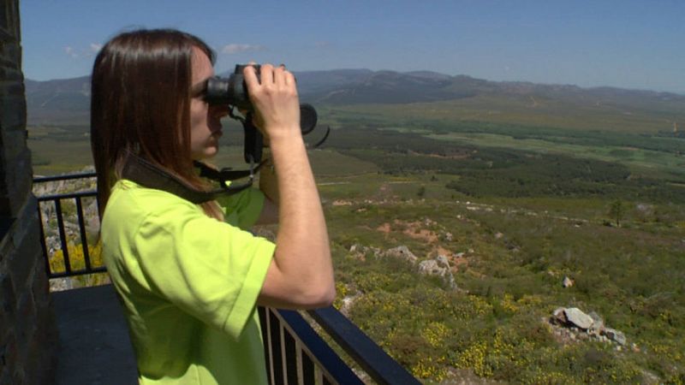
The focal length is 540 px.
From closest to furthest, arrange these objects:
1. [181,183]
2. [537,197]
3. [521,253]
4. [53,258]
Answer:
[181,183] → [53,258] → [521,253] → [537,197]

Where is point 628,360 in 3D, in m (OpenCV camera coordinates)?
(4.58, 2.69, 8.66)

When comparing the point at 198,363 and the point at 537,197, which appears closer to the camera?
the point at 198,363

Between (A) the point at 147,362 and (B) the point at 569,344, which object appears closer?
(A) the point at 147,362

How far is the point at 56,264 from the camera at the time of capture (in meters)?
5.25

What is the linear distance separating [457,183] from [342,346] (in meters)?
59.9

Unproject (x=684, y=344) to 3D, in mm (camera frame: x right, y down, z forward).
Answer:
(6433, 2858, 10180)

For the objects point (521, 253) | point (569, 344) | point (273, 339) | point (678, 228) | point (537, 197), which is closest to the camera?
point (273, 339)

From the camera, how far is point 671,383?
26.2ft

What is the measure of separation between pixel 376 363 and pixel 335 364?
0.25 meters

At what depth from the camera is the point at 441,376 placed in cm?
715

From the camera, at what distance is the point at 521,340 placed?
28.5 ft

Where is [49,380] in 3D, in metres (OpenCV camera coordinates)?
(-1.24, 0.80, 2.29)

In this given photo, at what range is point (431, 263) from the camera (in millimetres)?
14438

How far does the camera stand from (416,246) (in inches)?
785

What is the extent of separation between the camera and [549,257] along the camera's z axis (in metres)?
17.8

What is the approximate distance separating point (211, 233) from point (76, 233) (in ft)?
26.3

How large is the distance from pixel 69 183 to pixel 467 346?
11.0 metres

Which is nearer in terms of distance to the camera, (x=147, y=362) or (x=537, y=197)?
(x=147, y=362)

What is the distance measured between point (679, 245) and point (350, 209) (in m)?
17.0

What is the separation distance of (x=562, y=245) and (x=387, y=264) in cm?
1022

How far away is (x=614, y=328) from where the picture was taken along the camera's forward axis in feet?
35.5

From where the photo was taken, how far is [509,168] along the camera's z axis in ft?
242
